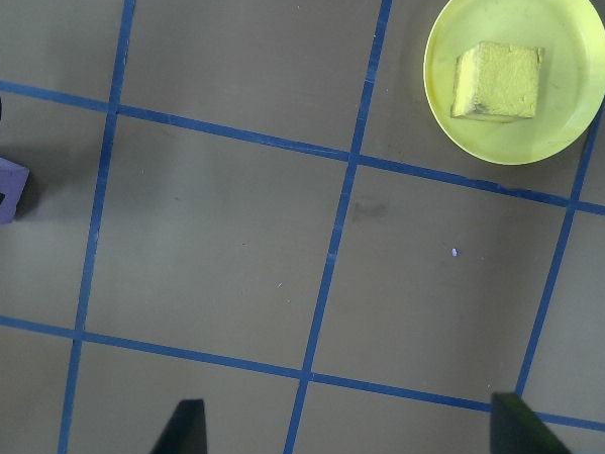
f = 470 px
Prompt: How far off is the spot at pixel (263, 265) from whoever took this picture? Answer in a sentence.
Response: Looking through the camera, the spot at pixel (263, 265) is about 49 cm away.

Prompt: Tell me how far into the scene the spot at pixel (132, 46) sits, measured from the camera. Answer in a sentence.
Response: Relative to the camera, the spot at pixel (132, 46) sits at a depth of 46 cm.

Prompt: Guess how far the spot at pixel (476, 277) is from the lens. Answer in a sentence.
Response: As far as I can tell, the spot at pixel (476, 277) is 50 cm from the camera.

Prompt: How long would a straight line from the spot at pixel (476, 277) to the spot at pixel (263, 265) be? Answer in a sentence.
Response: As the crow flies, the spot at pixel (476, 277) to the spot at pixel (263, 265) is 23 cm.

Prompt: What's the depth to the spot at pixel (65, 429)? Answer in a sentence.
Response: In this image, the depth of the spot at pixel (65, 429) is roughly 51 cm.

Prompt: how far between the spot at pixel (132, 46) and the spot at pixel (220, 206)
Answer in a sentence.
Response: The straight-line distance between the spot at pixel (132, 46) and the spot at pixel (220, 206) is 18 cm.

